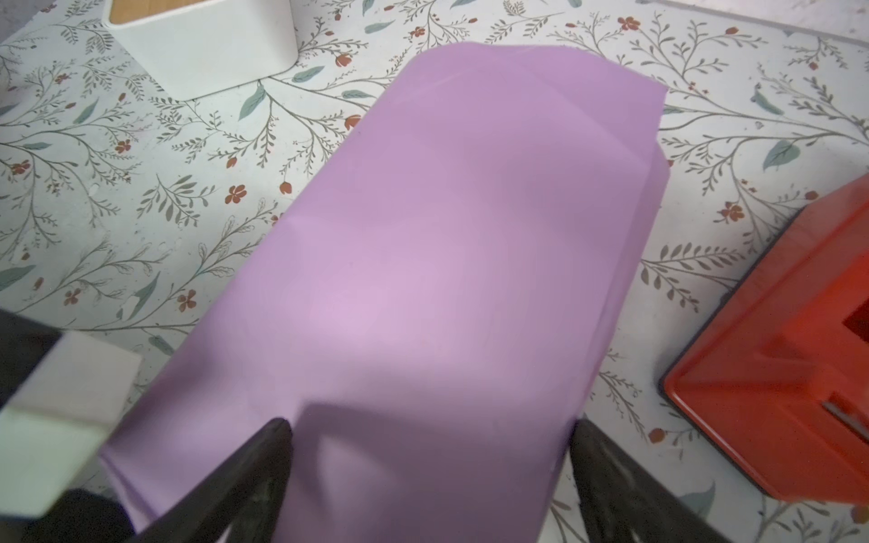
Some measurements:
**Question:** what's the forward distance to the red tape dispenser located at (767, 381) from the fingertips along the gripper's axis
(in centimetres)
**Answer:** Approx. 2.0 cm

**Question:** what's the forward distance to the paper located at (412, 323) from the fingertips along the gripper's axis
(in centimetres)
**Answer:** Approx. 2.2 cm

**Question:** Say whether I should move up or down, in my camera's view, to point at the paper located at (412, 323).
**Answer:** Up

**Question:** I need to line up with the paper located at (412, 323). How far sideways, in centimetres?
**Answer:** Left: 0.7 cm

